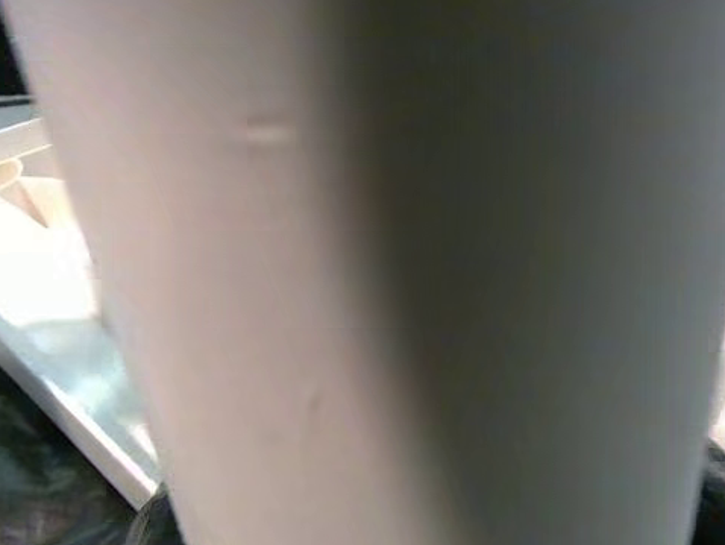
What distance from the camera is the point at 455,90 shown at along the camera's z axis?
0.04 m

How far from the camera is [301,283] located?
0.05 m

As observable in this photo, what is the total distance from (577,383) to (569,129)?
0.065 ft

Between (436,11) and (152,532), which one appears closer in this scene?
(436,11)

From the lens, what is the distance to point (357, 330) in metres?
0.05

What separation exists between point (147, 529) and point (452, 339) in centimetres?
4.2

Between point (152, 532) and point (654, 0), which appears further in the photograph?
point (152, 532)

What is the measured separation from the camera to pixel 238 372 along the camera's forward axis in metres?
0.05

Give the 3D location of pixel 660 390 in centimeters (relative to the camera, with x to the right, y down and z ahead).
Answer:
(2.5, 1.0, 5.3)

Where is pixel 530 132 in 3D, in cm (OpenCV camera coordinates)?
(1.2, -1.0, 4.3)

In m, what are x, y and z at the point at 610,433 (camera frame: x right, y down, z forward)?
(0.021, 0.014, 0.052)

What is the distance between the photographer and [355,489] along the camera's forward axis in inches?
2.04

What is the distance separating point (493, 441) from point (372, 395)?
11 mm

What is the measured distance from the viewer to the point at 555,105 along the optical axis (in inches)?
1.69

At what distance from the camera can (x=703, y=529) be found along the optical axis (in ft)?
0.21

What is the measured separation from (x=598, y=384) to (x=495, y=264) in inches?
0.56

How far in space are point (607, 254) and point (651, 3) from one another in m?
0.02

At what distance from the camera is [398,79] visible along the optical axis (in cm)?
4.1

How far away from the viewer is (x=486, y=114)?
4.2 cm

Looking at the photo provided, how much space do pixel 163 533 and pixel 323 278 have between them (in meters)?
0.04
